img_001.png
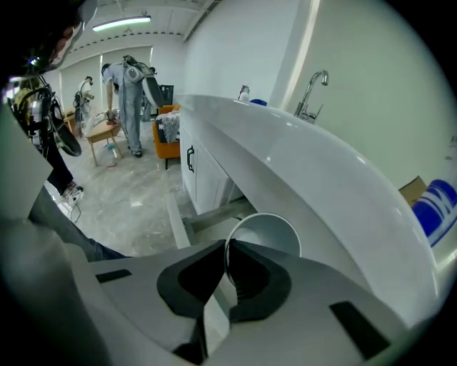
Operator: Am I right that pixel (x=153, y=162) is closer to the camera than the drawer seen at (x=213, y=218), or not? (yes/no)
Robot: No.
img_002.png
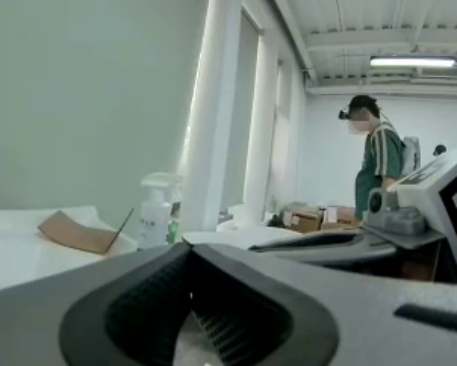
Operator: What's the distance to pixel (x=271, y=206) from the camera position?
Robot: 312cm.
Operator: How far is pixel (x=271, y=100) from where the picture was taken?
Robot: 243cm.
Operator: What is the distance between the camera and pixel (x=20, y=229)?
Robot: 50cm.
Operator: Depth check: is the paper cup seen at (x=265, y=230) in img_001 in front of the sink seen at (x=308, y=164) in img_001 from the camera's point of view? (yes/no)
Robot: No.
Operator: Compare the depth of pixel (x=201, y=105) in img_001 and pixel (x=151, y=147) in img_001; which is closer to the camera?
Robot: Pixel (x=201, y=105) in img_001.
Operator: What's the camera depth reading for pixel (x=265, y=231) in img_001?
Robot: 13cm.
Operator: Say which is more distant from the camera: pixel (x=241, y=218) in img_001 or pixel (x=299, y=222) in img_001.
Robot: Pixel (x=241, y=218) in img_001.
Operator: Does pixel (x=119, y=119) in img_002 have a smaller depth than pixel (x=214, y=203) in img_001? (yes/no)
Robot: No.
